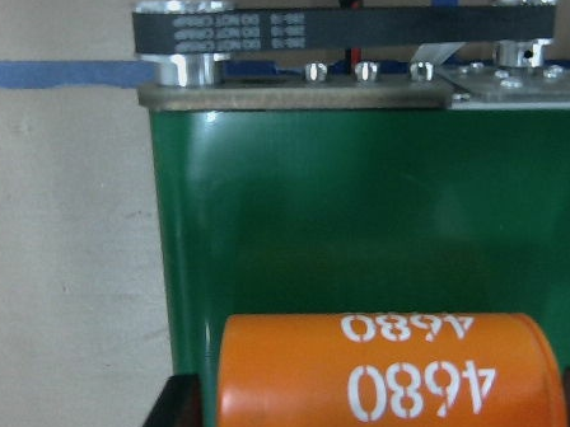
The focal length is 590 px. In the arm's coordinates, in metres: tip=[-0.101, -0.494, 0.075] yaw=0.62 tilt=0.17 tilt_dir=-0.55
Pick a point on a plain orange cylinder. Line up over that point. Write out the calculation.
Plain orange cylinder: pixel (387, 393)
Where the gripper would land: (376, 383)
Error right in the picture ≈ 0.000 m
Error up in the picture ≈ 0.014 m
Picture right, in the arm's axes = (cos(yaw), sin(yaw)) = (cos(0.62), sin(0.62)) = (0.814, 0.581)
Picture up, in the arm's axes = (-sin(yaw), cos(yaw)) = (-0.581, 0.814)
Move = error right × picture right + error up × picture up = 0.000 × (0.814, 0.581) + 0.014 × (-0.581, 0.814) = (-0.008, 0.011) m
Goal = tip + move = (-0.101, -0.494) + (-0.008, 0.011) = (-0.109, -0.483) m
Length of the move = √((-0.008)² + 0.011²) = 0.014 m
Lined up before moving (within 0.02 m)? 0.014 < 0.02, so yes
